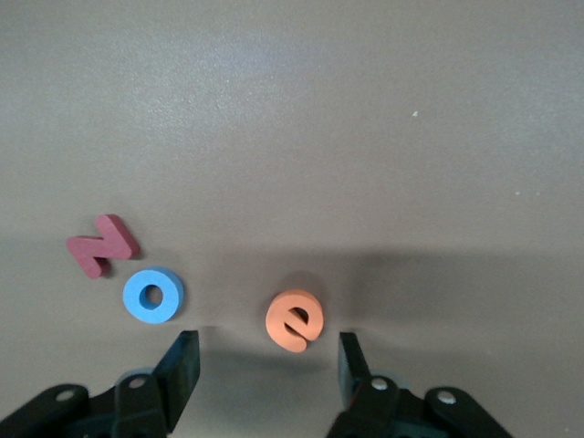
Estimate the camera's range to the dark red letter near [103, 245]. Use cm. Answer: Around 15.7 cm.
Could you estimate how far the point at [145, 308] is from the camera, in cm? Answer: Around 15.8 cm.
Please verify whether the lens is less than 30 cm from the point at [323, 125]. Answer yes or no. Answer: Yes.
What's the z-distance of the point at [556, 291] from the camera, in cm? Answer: Around 16.2 cm.
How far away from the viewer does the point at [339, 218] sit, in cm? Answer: Around 16.0 cm.
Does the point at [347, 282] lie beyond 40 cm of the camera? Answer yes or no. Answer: No.
